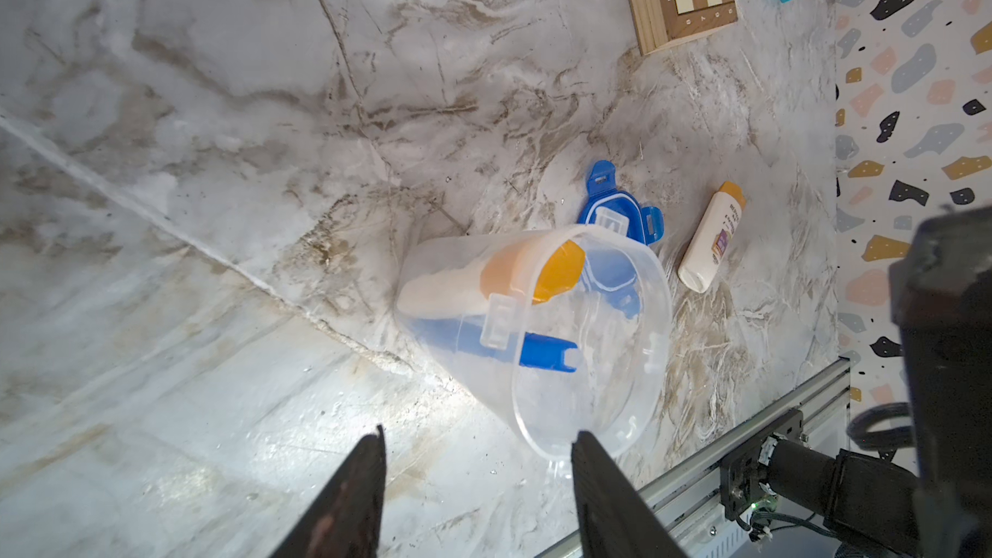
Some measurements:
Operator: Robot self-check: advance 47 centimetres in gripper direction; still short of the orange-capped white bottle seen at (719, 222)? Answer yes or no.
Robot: No
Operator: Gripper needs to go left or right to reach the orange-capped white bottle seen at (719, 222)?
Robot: Right
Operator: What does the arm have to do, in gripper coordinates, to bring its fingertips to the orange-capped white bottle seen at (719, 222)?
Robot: Right 25.0 centimetres, down 6.7 centimetres, forward 29.1 centimetres
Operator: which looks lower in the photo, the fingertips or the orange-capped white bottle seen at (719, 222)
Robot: The fingertips
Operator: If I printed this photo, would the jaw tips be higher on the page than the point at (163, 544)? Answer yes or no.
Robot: Yes
